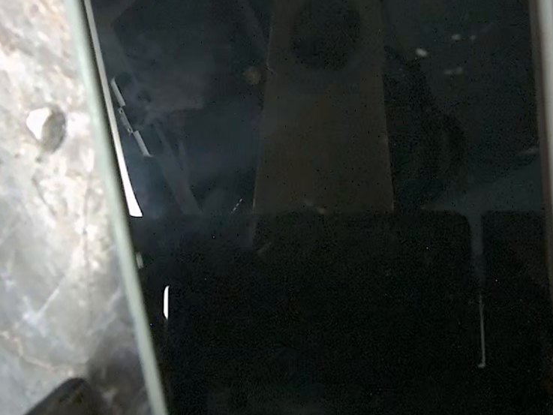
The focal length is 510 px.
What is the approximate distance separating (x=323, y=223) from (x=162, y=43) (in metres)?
0.04

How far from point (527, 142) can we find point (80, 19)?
82 mm

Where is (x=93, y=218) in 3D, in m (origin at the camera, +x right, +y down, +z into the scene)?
(-0.032, 0.001, 0.100)

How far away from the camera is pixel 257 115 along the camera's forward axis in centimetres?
9.0

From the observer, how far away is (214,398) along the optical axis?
0.11m

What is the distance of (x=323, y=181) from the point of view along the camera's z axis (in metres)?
0.09

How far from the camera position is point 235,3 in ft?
0.28

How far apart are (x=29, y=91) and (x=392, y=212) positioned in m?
0.07

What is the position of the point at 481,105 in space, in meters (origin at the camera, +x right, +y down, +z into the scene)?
(0.037, -0.017, 0.086)

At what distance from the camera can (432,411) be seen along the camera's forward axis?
0.10 meters

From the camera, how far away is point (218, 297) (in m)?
0.10

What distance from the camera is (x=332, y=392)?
10.4 cm

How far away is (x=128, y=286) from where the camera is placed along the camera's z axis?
0.335 feet

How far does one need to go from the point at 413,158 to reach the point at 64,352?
0.243ft

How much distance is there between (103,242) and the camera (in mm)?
101

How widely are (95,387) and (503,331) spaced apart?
0.08 m

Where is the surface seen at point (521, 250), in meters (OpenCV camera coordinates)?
(0.046, 0.007, 0.093)

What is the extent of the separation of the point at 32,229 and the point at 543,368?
0.10m
